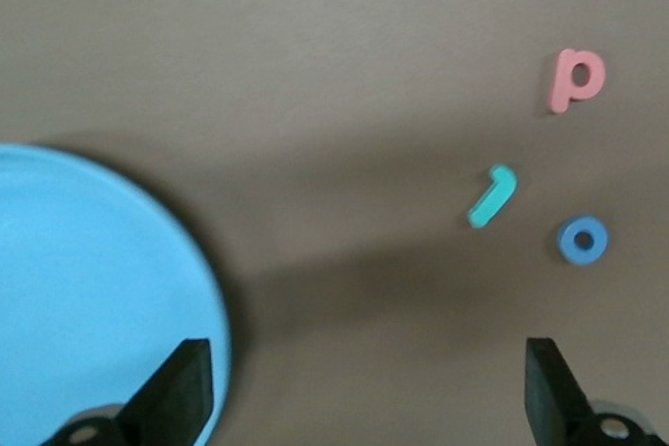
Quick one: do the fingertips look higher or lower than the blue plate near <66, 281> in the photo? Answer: lower
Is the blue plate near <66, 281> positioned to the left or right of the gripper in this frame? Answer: left
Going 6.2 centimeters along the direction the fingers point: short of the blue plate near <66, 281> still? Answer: yes
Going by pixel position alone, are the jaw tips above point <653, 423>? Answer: yes
